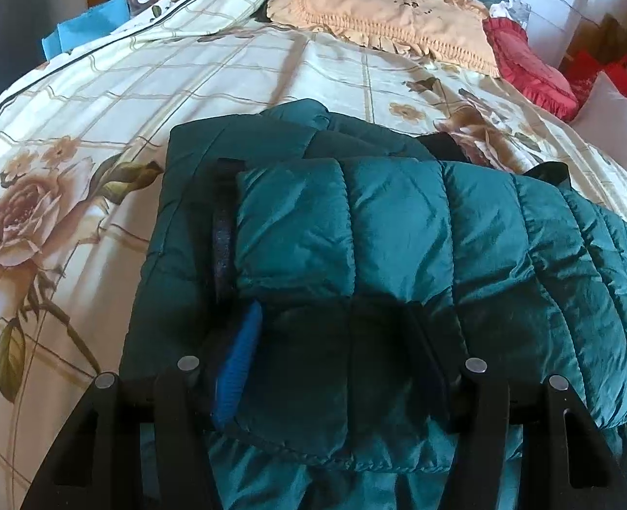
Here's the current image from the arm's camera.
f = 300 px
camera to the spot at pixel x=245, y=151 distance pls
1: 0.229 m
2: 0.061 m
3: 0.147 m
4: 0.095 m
3
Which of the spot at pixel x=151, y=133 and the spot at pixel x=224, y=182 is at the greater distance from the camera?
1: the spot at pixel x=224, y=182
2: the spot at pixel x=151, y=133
2
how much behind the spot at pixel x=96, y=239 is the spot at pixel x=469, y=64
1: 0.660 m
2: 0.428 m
2
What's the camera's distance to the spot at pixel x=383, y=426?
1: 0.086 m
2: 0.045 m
1
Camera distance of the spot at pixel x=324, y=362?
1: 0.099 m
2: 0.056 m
1
